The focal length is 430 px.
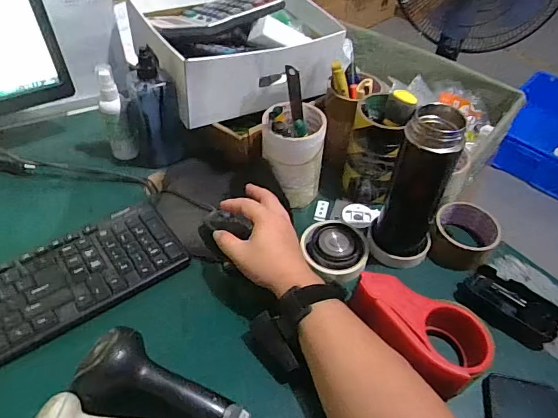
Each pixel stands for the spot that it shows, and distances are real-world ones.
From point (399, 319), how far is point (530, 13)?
839 millimetres

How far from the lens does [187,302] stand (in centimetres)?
50.9

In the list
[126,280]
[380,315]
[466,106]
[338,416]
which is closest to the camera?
[338,416]

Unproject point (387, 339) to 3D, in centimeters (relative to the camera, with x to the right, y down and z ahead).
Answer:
(11.5, 13.8, 44.8)

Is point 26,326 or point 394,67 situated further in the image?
point 394,67

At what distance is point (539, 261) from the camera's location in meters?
1.734

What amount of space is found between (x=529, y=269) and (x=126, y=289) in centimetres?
51.2

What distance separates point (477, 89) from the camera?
1.002m

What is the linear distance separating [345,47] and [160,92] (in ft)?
2.110

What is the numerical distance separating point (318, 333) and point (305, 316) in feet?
0.075

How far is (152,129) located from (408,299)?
16.40 inches

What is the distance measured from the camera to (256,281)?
464 millimetres

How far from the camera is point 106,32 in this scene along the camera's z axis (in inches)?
28.59

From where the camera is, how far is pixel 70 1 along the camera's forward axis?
67.7 centimetres

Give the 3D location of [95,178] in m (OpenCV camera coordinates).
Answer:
(-0.277, -0.046, 0.659)

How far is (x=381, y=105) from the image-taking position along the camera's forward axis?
59.0 cm

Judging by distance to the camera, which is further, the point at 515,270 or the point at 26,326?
the point at 515,270

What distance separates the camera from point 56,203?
622 millimetres

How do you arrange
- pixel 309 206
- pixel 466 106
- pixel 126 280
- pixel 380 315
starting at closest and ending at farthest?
pixel 380 315 → pixel 126 280 → pixel 309 206 → pixel 466 106

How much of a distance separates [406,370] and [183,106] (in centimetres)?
43.7

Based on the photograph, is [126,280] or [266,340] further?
[126,280]

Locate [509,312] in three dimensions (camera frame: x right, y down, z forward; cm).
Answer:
(27.0, 12.1, 48.6)

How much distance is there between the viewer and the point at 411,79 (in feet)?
3.303
